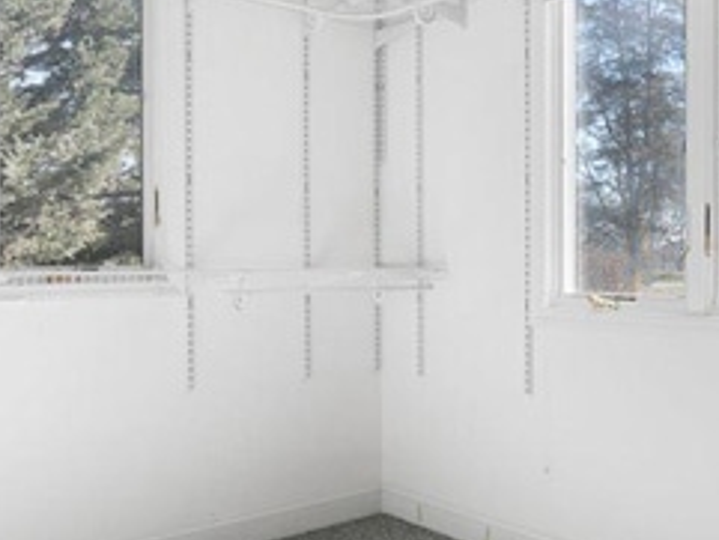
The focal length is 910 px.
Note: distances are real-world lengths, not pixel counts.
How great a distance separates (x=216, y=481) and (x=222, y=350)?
54cm

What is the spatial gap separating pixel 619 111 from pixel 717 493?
1398mm

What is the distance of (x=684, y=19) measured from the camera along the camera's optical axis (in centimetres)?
301

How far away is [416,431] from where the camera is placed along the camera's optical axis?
13.7ft

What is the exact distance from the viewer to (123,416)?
3619 mm

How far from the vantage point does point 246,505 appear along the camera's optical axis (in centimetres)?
394

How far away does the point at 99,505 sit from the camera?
3567mm

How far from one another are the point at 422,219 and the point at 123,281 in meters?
1.32

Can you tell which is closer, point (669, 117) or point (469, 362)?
point (669, 117)

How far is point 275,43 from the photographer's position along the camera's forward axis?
3.96 metres

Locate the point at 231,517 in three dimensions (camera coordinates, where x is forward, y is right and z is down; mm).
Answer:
(3892, -515, 1022)

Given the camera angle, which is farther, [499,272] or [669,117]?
[499,272]

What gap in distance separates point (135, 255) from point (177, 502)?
1.00 metres

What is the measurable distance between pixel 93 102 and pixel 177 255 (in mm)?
659

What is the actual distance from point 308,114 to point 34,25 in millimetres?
1163

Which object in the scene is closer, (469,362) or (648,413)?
(648,413)

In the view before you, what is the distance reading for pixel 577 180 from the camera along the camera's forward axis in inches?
138

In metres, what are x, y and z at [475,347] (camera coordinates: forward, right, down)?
(3.84, 0.50, 0.33)

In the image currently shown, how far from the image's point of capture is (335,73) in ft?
13.7

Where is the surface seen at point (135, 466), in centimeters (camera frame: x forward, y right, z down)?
(365, -85, 75)

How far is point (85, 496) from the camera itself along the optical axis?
353 centimetres
